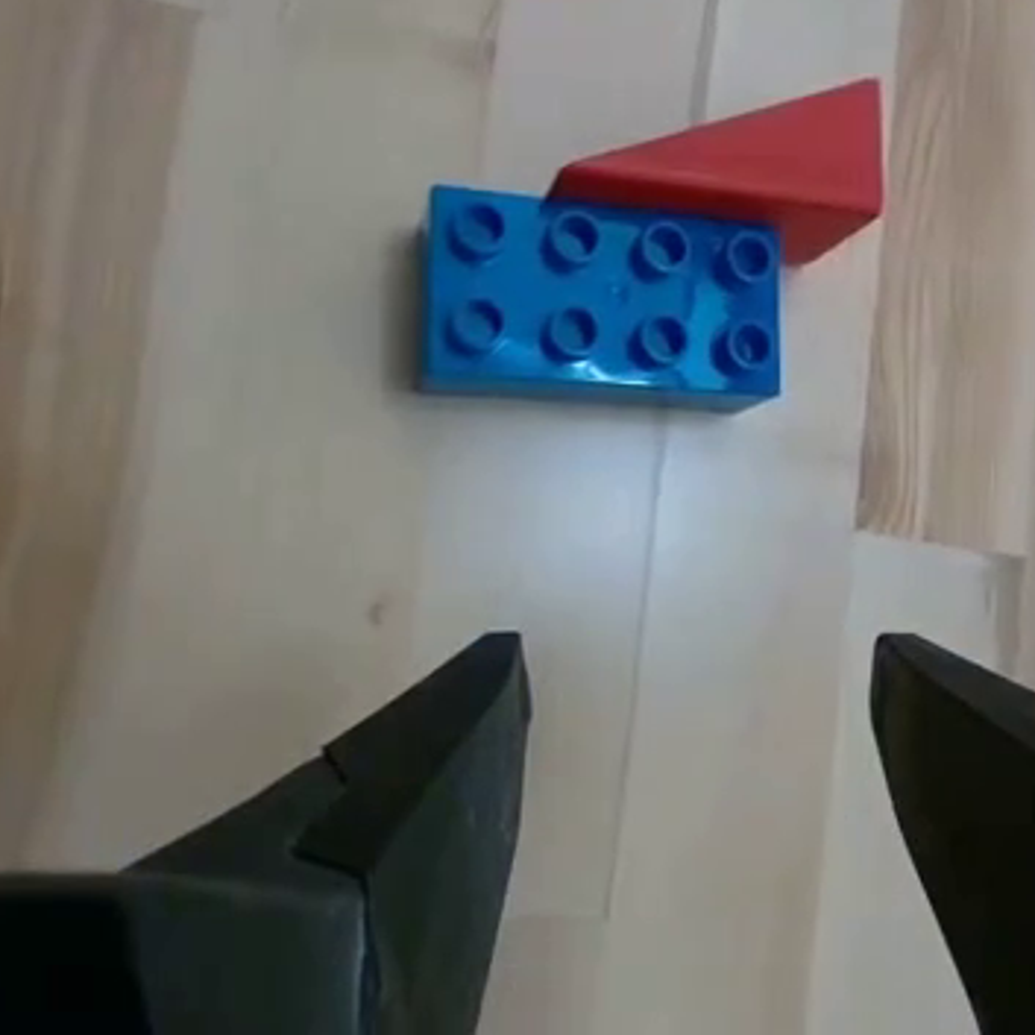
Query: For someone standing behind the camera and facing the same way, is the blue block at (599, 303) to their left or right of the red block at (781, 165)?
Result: Left.
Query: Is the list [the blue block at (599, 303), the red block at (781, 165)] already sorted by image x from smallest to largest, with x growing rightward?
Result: Yes.
